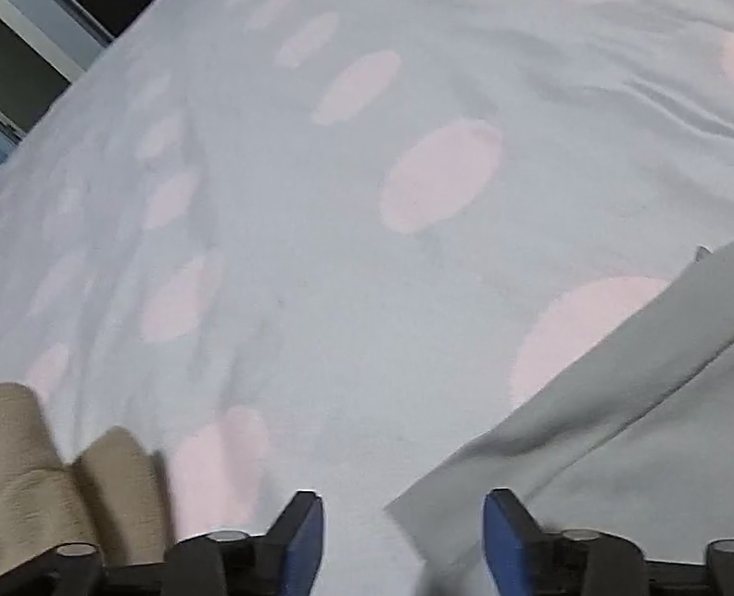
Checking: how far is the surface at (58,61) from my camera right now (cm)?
Approximately 207.9 cm
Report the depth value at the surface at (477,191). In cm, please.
Approximately 32.2 cm
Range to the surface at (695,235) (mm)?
Approximately 235 mm
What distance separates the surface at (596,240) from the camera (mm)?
Approximately 262 mm
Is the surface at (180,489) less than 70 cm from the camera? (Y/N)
Y
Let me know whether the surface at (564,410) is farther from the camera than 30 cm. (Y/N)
N
